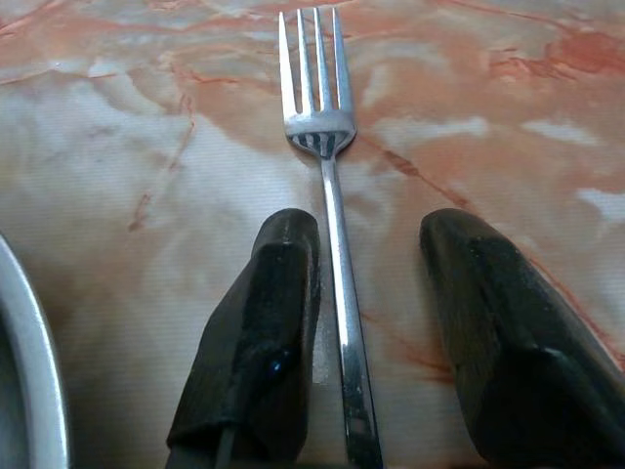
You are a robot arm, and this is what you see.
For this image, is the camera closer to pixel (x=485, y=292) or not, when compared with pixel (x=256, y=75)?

Yes.

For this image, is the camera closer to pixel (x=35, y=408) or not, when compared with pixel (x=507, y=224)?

Yes.

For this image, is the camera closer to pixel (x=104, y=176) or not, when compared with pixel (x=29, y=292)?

No.

